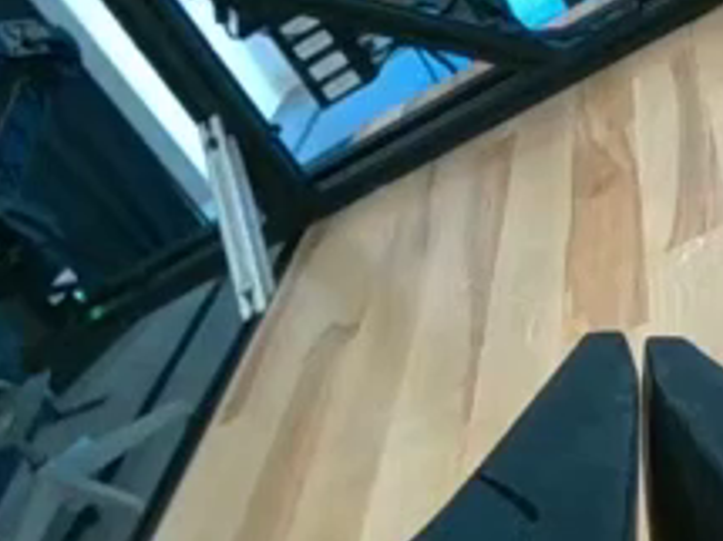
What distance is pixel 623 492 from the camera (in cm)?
7.2

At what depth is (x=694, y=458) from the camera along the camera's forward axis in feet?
0.270

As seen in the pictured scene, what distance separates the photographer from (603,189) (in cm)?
57.6

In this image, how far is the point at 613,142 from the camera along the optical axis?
0.617 meters

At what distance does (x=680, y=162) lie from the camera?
1.784 feet

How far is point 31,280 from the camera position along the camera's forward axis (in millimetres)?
941

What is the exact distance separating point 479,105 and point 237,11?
182mm

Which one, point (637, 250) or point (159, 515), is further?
point (159, 515)

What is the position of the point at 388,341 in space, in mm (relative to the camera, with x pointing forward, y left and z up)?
(588, -17, -36)

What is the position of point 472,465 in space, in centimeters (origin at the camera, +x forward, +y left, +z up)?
(44.3, -4.6, -7.7)

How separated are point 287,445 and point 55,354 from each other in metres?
0.451

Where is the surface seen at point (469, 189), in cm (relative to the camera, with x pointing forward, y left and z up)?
(69.9, -7.1, 5.2)

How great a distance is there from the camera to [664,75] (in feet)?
2.140

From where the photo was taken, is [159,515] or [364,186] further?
[364,186]

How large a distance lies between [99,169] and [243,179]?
247.9cm

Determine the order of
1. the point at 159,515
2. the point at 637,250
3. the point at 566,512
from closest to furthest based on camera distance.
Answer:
the point at 566,512, the point at 637,250, the point at 159,515

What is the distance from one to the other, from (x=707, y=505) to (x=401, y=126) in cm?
77.6

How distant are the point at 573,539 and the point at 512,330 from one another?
1.479 feet

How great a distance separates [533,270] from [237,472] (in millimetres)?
178

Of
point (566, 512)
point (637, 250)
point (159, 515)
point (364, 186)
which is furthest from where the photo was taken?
point (364, 186)

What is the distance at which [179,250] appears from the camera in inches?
35.57

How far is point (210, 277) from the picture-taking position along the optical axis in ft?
2.913
